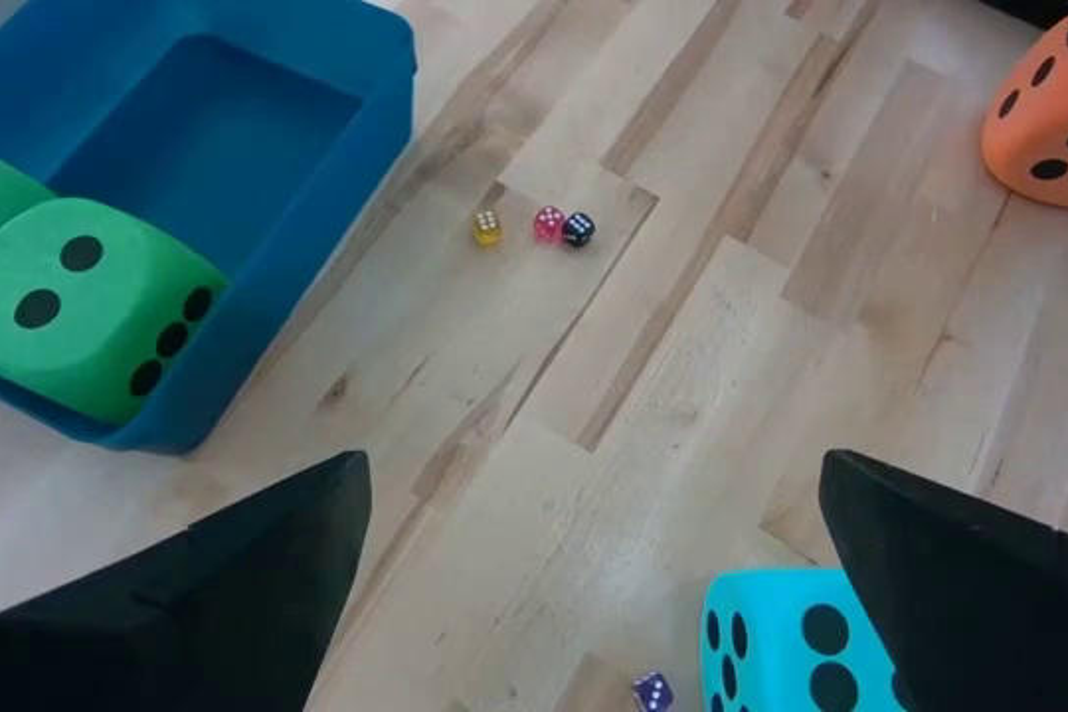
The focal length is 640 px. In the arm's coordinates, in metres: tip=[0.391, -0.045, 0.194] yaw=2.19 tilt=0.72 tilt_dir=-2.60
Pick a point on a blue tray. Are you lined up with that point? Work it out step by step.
Blue tray: pixel (281, 119)
Going straight down, the gripper lands at: (535, 559)
Offset right in the picture ≈ -0.154 m
Offset up in the picture ≈ 0.255 m
Picture right, in the arm's axes = (cos(yaw), sin(yaw)) = (cos(2.19), sin(2.19)) = (-0.580, 0.814)
Picture up, in the arm's axes = (-sin(yaw), cos(yaw)) = (-0.814, -0.580)
Move = offset right × picture right + offset up × picture up = -0.154 × (-0.580, 0.814) + 0.255 × (-0.814, -0.580) = (-0.118, -0.273) m
Goal = tip + move = (0.391, -0.045) + (-0.118, -0.273) = (0.273, -0.318) m
Distance to move = √((-0.118)² + (-0.273)²) = 0.297 m
Lined up (within 0.02 m)? 0.297 ≥ 0.02, so no
